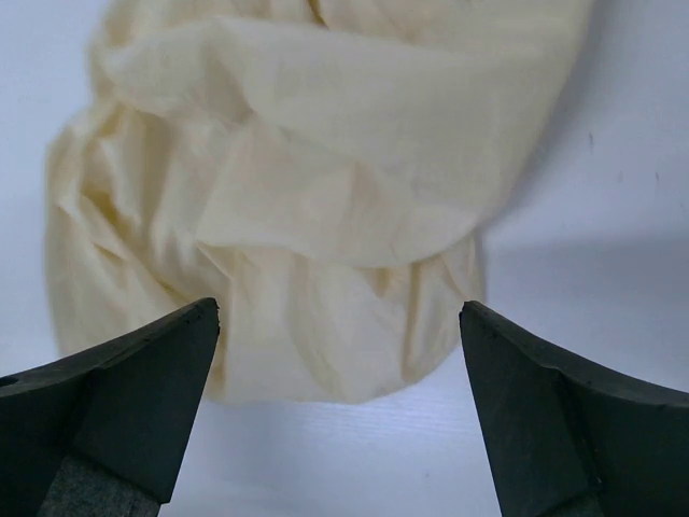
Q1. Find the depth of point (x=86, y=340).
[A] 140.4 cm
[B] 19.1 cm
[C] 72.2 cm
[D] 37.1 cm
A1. [D] 37.1 cm

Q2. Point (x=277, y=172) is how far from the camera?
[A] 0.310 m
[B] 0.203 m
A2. [A] 0.310 m

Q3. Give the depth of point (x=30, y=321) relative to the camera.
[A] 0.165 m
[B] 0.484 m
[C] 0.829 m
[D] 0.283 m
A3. [B] 0.484 m

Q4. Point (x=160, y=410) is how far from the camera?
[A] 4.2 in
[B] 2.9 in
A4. [A] 4.2 in

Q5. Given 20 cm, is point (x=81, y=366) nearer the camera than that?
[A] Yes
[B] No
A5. [A] Yes

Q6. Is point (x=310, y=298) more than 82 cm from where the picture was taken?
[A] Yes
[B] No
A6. [B] No

